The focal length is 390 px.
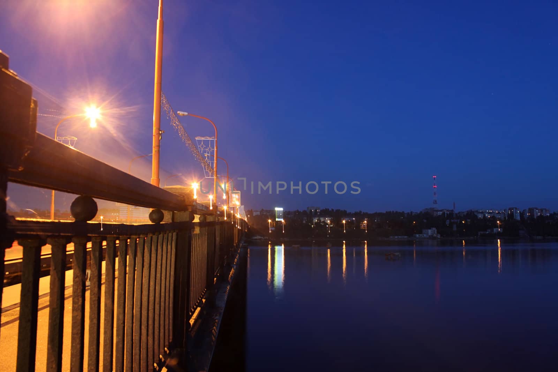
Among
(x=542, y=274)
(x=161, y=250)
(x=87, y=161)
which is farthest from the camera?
(x=542, y=274)

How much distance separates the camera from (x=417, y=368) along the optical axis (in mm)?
12633

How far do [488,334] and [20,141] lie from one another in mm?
20928

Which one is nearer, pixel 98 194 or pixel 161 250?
pixel 98 194

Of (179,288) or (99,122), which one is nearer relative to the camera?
(179,288)

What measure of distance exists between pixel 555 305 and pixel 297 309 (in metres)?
18.5

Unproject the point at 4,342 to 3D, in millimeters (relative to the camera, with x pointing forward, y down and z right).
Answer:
(4348, 1735, -3040)

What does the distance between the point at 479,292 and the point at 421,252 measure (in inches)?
1736

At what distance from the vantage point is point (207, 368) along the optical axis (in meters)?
3.68

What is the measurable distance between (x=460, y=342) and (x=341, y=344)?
5.61 m

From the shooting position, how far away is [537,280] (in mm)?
38188

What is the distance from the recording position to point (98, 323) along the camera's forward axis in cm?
168

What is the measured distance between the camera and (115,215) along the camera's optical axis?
142 inches

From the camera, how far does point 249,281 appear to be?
29172 mm

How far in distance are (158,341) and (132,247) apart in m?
1.02

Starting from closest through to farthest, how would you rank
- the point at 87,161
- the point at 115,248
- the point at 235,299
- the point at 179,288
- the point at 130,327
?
the point at 87,161, the point at 115,248, the point at 130,327, the point at 179,288, the point at 235,299

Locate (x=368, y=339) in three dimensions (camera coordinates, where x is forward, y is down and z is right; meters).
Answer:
(15.62, 6.10, 3.54)

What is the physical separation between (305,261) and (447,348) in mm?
33412

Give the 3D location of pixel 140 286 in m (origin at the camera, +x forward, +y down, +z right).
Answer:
(2.34, 0.60, -0.83)

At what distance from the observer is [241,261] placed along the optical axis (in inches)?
950

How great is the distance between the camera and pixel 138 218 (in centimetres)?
502

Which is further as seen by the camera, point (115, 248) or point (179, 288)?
point (179, 288)

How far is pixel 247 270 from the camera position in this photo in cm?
3419
